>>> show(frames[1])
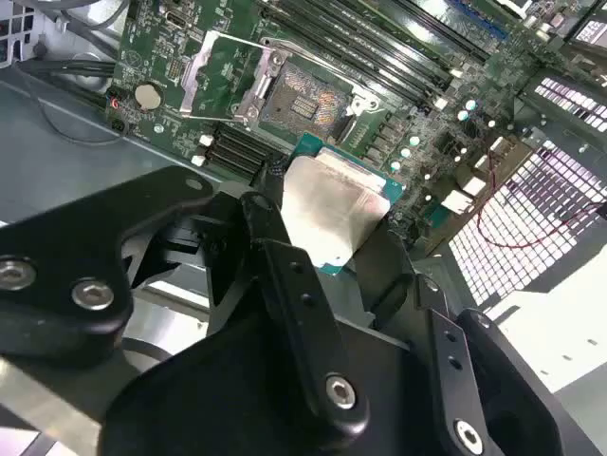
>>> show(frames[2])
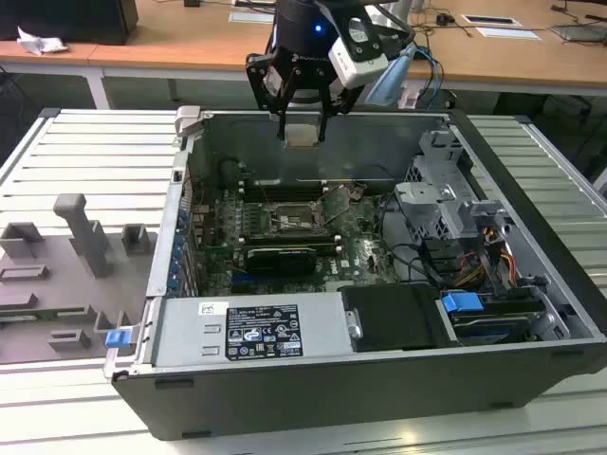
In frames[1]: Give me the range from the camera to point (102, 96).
0.315 meters

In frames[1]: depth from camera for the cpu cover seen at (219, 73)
0.289 meters

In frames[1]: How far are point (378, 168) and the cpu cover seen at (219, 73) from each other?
0.152 meters

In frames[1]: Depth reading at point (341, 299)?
0.303 meters

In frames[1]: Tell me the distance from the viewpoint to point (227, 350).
0.069 meters

